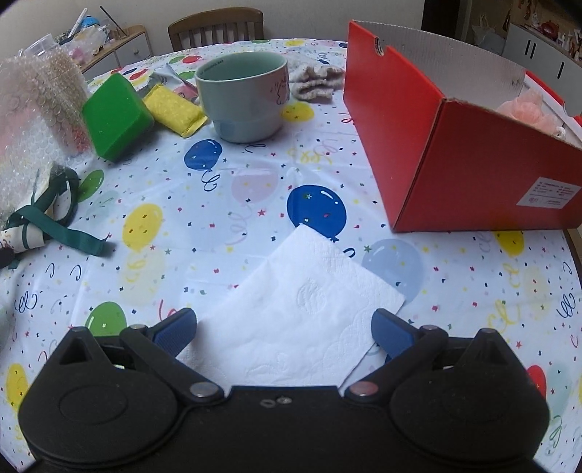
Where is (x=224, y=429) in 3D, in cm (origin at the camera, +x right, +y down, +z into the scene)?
(-1.2, 3.5, 4.3)

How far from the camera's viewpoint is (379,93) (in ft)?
0.58

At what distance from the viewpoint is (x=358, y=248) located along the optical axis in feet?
0.59

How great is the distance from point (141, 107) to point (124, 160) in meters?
0.06

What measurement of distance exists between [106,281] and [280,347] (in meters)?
0.14

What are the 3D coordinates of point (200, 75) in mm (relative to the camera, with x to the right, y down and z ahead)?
(-79, -161, 208)

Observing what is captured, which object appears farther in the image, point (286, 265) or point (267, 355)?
point (286, 265)

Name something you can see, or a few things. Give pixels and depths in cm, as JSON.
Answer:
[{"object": "yellow sponge", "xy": [172, 108], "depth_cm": 25.6}, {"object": "beige knitted cloth", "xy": [314, 80], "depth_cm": 29.0}, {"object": "green sponge", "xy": [114, 112], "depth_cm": 22.6}, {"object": "chair", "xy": [216, 27], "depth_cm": 86.8}, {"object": "pale green cup", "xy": [241, 99], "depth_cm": 19.7}, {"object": "white paper napkin", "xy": [291, 316], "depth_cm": 15.5}]

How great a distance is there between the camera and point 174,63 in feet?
1.39

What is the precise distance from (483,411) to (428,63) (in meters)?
0.35

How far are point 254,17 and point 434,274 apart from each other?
114.0cm

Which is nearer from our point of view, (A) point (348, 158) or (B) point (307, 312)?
(B) point (307, 312)

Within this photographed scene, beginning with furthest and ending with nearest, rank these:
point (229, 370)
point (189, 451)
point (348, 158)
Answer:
1. point (348, 158)
2. point (229, 370)
3. point (189, 451)

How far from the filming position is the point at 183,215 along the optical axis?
0.20m

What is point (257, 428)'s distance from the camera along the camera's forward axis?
0.147 feet

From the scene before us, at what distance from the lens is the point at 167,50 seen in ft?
3.12

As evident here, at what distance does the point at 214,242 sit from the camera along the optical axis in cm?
18.8

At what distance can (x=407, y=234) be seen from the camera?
7.26 inches
